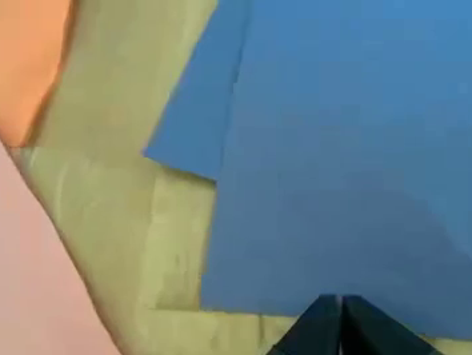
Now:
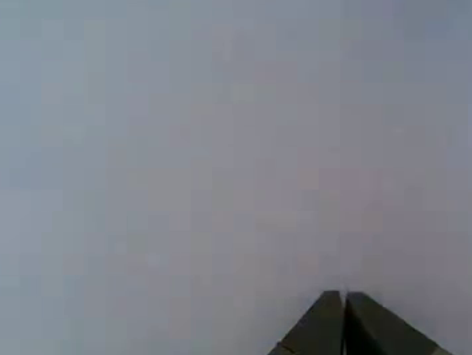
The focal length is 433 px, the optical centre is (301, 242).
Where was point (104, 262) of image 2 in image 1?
out of view
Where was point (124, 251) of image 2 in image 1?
out of view
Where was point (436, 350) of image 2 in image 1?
on the gripper
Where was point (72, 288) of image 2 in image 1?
out of view
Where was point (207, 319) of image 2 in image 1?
out of view
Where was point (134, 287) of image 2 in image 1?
out of view
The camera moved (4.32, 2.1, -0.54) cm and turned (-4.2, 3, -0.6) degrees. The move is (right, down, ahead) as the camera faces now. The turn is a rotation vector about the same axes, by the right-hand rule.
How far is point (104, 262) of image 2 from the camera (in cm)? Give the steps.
In image 1: out of view, so can't triangulate
Depth ≈ 11.8 cm
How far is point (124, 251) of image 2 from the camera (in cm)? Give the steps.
In image 1: out of view, so can't triangulate
Depth ≈ 11.8 cm
